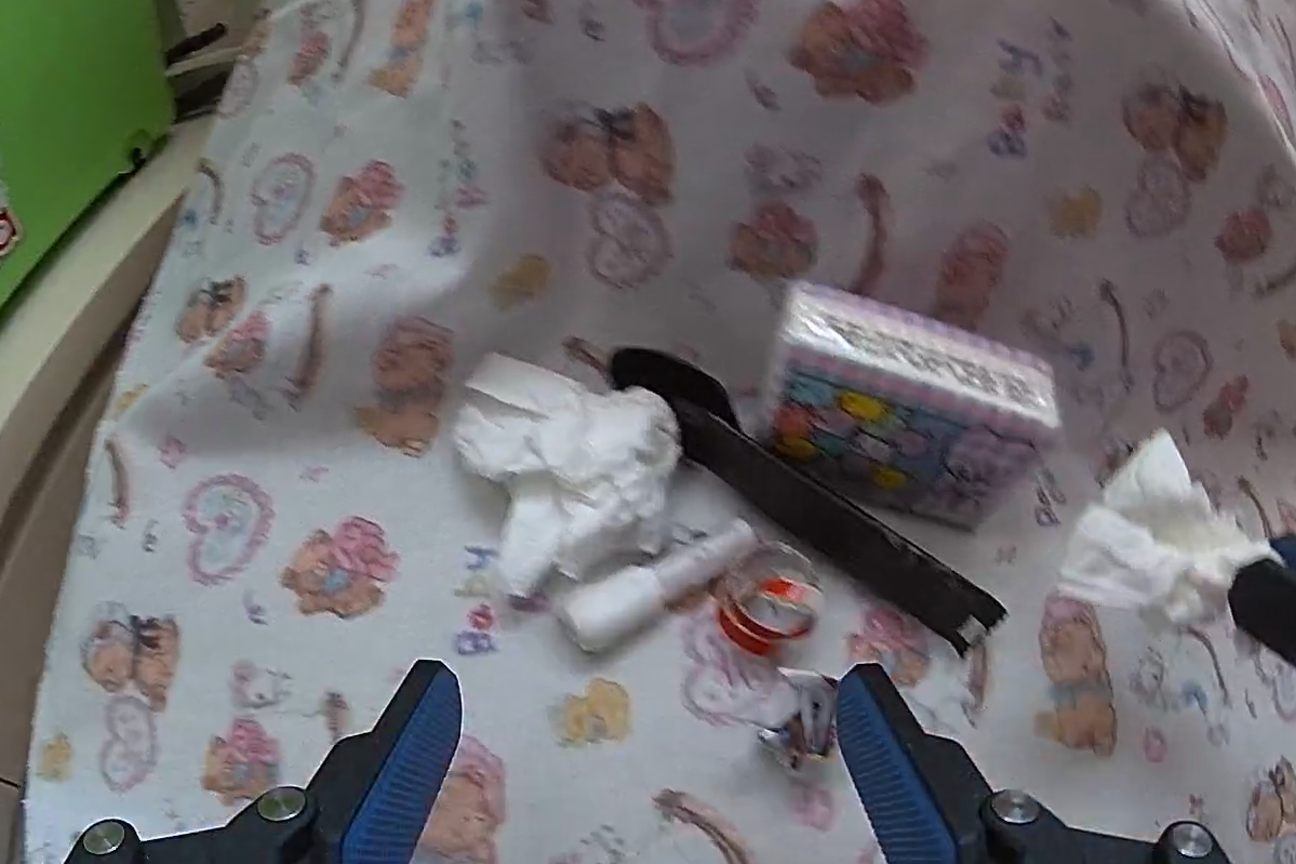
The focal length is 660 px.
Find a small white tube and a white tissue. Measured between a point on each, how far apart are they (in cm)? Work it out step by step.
Small white tube: pixel (622, 603), depth ~ 15.6 cm
White tissue: pixel (585, 462), depth ~ 16.4 cm
Difference in the image plane ~ 3.5 cm
Depth difference = 16.4 - 15.6 = 0.8 cm
Distance = sqrt(difference in the image plane**2 + depth difference**2) = sqrt(3.5**2 + 0.8**2) = 3.6 cm
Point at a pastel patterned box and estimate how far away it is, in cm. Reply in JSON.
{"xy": [909, 413], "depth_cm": 14.6}
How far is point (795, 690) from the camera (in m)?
0.143
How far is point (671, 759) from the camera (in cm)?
14.5
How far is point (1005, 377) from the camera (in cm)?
14.2
